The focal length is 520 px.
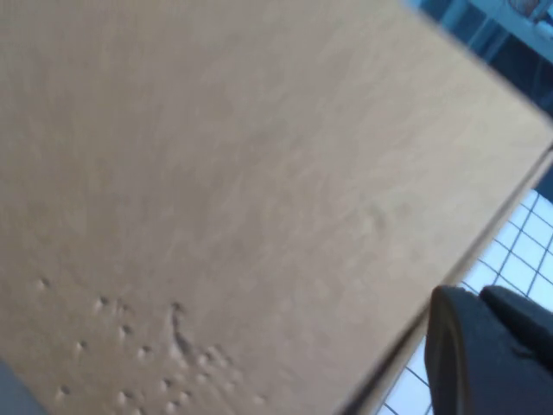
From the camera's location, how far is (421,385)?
0.509 metres

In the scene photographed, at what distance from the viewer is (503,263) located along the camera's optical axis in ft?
2.074

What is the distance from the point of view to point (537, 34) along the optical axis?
0.995 m

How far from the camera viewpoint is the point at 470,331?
0.307 ft

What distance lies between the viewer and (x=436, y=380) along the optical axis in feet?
0.358

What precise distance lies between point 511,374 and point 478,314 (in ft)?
0.069

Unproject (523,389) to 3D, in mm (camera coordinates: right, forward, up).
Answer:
(35, 76, -25)

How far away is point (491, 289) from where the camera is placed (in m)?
0.114

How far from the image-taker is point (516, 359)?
85 millimetres

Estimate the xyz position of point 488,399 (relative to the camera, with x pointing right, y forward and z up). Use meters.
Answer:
(0.029, 0.073, -0.026)

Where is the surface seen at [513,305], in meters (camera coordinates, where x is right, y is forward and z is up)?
(0.046, 0.103, -0.018)

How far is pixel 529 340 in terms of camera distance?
92 mm

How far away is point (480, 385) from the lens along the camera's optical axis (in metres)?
0.077
